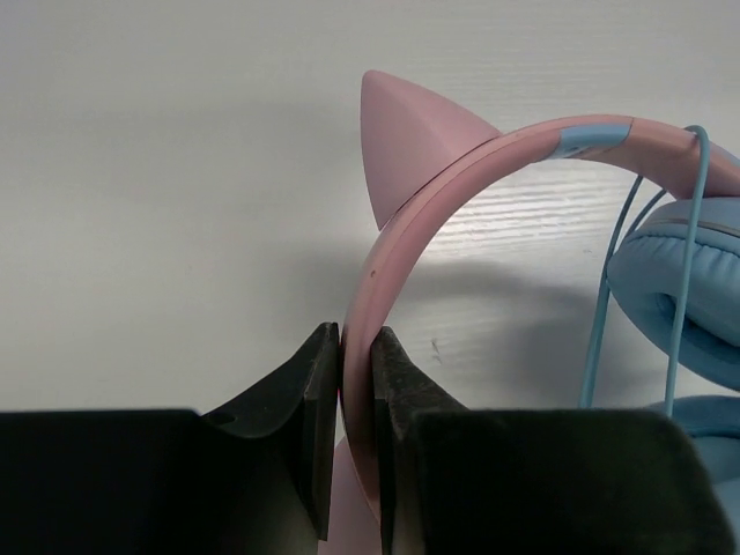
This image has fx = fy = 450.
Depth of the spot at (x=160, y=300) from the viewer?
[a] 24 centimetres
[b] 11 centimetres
[a]
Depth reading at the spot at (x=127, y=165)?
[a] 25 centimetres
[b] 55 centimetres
[a]
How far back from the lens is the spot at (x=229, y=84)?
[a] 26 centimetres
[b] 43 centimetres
[a]
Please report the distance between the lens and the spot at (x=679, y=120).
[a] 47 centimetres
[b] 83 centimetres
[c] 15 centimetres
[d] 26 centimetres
[d]
